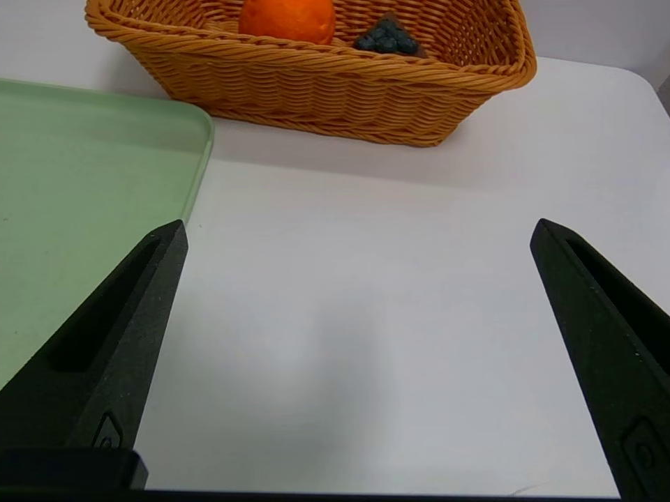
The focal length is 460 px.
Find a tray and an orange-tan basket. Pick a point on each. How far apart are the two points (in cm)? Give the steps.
Tray: pixel (27, 173), depth ≈ 31.4 cm
Orange-tan basket: pixel (334, 89), depth ≈ 31.3 cm
Offset in the image plane ≈ 22.1 cm
Depth offset = 31.4 - 31.3 = 0.1 cm
Distance = sqrt(offset in the image plane^2 + depth offset^2) = sqrt(22.1^2 + 0.1^2) = 22.1 cm
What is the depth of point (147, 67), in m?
0.323
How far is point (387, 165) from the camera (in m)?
0.356
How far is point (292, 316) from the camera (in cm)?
26.8
